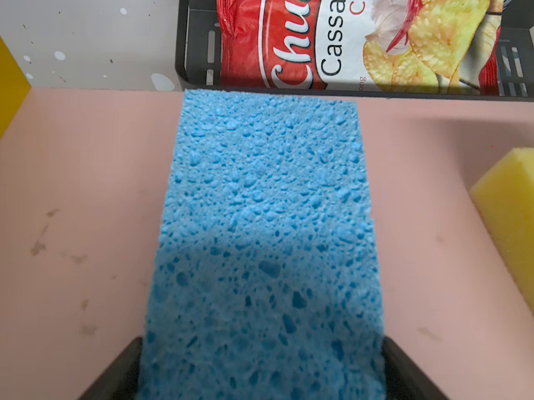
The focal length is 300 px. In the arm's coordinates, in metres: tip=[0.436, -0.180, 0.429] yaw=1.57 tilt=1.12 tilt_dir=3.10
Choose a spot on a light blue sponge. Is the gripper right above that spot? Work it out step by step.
Light blue sponge: pixel (264, 221)
Going straight down, the gripper lands at: (254, 358)
Gap right in the picture ≈ 0.001 m
Gap up in the picture ≈ 0.032 m
Picture right, in the arm's axes = (cos(yaw), sin(yaw)) = (cos(1.57), sin(1.57)) = (0.001, 1.000)
Picture up, in the arm's axes = (-sin(yaw), cos(yaw)) = (-1.000, 0.001)
Move = gap right × picture right + gap up × picture up = 0.001 × (0.001, 1.000) + 0.032 × (-1.000, 0.001) = (-0.032, 0.001) m
Goal = tip + move = (0.436, -0.180) + (-0.032, 0.001) = (0.404, -0.179) m
Length of the move = √((-0.032)² + 0.001²) = 0.032 m
Lined up (within 0.02 m)? 0.032 ≥ 0.02, so no
